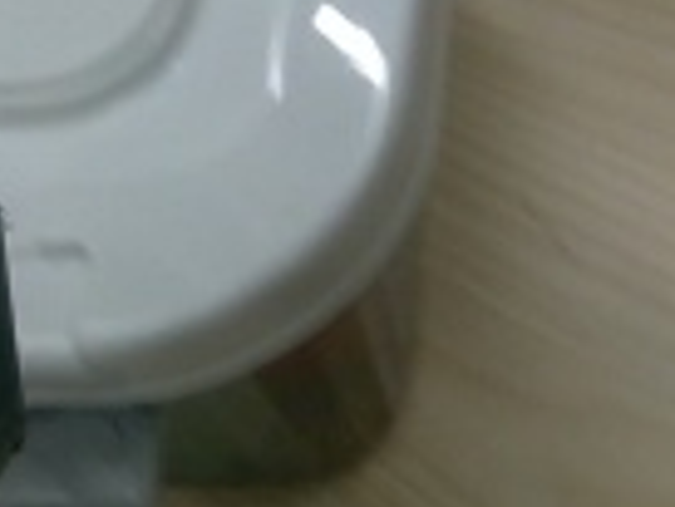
I'd like the distance from the camera to the spot at <652, 159>. Answer: Its depth is about 11 inches.
How far away does the spot at <583, 347> sit from the point where this was shot? Answer: 10 inches or so.
i need the depth for the spot at <593, 263> Answer: I'd say 10 inches.
Estimate the camera's range to the spot at <342, 135>. Answer: It's about 5 inches away.
